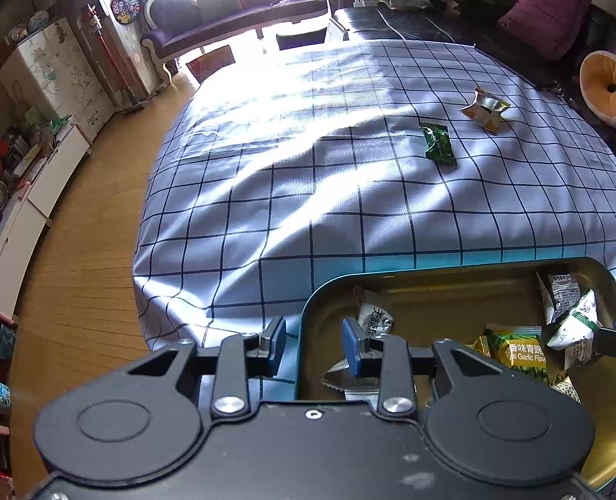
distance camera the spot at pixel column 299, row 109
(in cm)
The spot at pixel column 299, row 109 sits about 34 centimeters away.
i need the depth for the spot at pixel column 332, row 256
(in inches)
Roughly 9 inches.
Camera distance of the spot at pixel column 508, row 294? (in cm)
Looks like 21 centimeters.
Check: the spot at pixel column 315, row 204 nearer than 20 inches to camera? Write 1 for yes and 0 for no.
1
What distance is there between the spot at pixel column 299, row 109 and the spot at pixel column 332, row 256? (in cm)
Approximately 22 centimeters.
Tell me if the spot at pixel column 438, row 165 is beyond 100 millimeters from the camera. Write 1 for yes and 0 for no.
1
